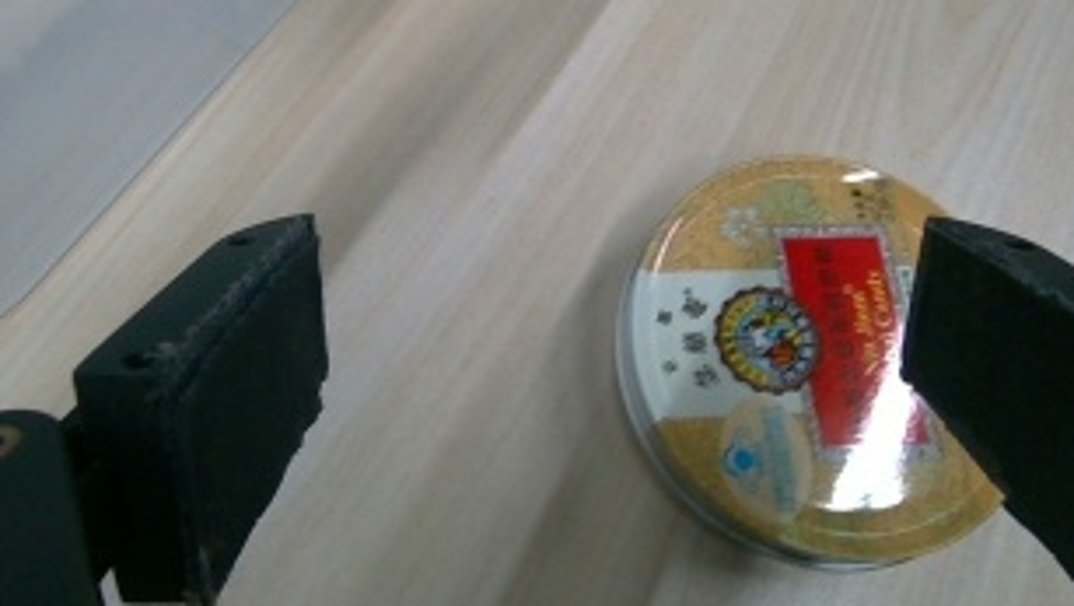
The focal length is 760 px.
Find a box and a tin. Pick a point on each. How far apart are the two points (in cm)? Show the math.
Box: pixel (19, 54), depth: about 16.9 cm
Tin: pixel (806, 359), depth: about 12.6 cm
Gap across the image: about 17.2 cm
Depth gap = 16.9 - 12.6 = 4.3 cm
Total distance = sqrt(gap across the image^2 + depth gap^2) = sqrt(17.2^2 + 4.3^2) = 17.7 cm
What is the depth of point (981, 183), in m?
0.17
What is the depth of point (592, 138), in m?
0.17
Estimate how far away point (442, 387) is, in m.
0.14
